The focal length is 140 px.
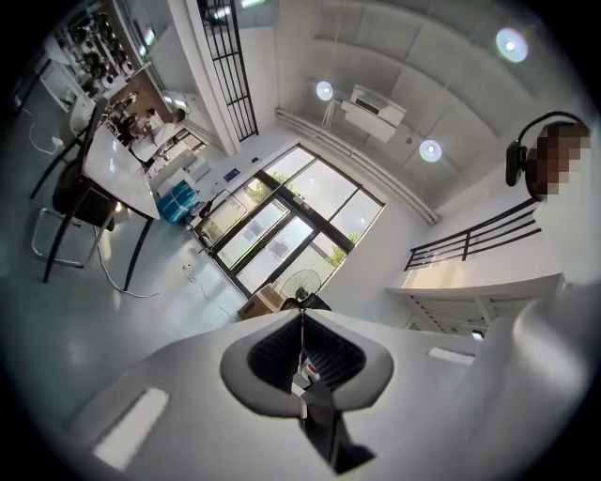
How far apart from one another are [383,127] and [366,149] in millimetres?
1010

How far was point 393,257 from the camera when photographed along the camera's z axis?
9.994 ft

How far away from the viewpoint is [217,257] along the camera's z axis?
3250 millimetres

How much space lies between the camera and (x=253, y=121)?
3.58 metres

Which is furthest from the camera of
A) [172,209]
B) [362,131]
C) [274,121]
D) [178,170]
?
[274,121]

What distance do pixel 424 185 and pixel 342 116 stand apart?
3.32 m

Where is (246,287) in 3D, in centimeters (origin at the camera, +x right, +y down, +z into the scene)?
(-124.3, 109.4, 312.1)

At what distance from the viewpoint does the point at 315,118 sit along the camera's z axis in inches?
156.12

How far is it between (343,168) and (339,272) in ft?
10.26

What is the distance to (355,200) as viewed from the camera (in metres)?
3.81

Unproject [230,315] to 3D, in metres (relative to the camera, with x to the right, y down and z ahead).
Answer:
(-1.088, 1.181, 1.958)

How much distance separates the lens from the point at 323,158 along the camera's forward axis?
164.89 inches

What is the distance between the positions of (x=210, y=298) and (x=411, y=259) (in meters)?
4.19

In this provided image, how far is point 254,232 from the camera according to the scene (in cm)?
348.5

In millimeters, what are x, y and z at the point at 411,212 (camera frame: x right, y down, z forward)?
(3225, -794, 3434)

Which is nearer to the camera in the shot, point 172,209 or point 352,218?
point 172,209

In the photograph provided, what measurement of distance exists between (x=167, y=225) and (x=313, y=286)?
3.38m

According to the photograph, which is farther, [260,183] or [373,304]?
[260,183]

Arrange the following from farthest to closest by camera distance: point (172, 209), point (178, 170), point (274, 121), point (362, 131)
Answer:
1. point (274, 121)
2. point (362, 131)
3. point (178, 170)
4. point (172, 209)

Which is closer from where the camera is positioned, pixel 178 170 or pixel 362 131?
pixel 178 170

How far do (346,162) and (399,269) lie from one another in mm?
3317

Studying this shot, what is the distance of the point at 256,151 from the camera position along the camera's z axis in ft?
12.56

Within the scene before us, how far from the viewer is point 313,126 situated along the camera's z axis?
3.66 m
